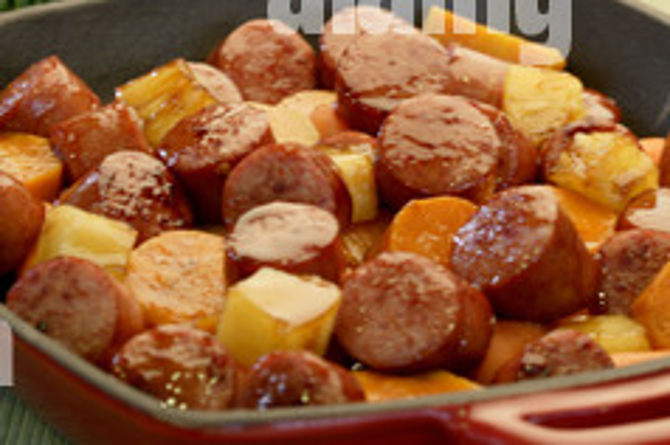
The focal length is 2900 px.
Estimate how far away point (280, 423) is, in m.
0.754
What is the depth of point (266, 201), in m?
0.844
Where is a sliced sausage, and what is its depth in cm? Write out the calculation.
Position in the image: (409, 316)
Edge pixels: (342, 299), (488, 336)
Size in pixels = √((488 - 342)² + (336 - 299)²) = 151 px
True size ≈ 4.2 cm
Depth = focal length × true size / size in pixels = 2900 × 4.2 / 151 = 80.7 cm
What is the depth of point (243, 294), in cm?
80.0
